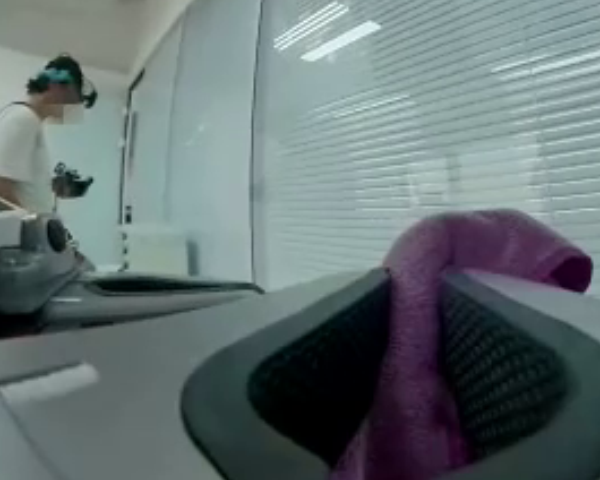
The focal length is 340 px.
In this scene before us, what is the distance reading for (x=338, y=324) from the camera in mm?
95

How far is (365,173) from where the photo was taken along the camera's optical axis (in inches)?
30.40

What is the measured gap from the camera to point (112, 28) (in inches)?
128.42

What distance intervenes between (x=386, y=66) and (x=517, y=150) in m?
0.367

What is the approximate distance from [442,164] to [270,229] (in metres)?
0.683

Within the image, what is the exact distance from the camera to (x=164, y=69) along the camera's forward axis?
235.0cm

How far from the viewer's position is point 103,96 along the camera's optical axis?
3232 millimetres

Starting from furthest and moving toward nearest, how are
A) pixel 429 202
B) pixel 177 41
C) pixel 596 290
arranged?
pixel 177 41
pixel 429 202
pixel 596 290

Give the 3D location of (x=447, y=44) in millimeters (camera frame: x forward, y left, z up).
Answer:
(532, -269, 364)

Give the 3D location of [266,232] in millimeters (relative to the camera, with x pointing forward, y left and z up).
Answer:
(1191, 111, 25)

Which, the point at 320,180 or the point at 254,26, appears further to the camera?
the point at 254,26

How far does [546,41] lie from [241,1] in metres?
1.359

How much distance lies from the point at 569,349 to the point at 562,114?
0.508 metres

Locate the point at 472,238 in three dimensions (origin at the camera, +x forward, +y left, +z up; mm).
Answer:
(110, -57, -2)

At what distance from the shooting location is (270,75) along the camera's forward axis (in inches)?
43.43

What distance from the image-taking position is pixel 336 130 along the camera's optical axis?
84.4 cm

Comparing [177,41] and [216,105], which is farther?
[177,41]

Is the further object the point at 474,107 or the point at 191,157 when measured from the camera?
the point at 191,157

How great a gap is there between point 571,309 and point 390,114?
0.686 metres

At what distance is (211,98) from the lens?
154.7 centimetres

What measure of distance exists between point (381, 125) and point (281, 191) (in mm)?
450

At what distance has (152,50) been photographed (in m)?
2.724

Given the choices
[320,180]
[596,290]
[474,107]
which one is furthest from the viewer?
[320,180]
